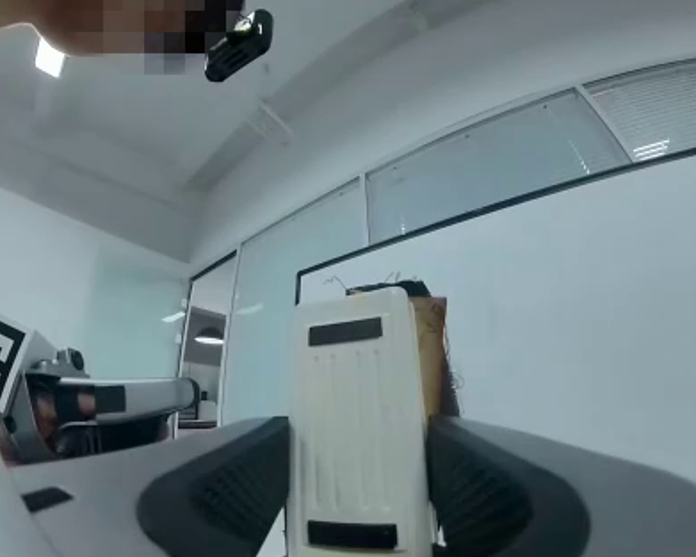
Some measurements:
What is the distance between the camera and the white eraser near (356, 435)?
8.5 cm

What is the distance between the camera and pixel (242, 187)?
217.9 cm

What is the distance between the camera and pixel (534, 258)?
48.3 cm

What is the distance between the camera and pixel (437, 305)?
10.7 cm

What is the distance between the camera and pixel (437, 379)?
9.6 cm

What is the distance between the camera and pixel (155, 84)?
156.9 cm

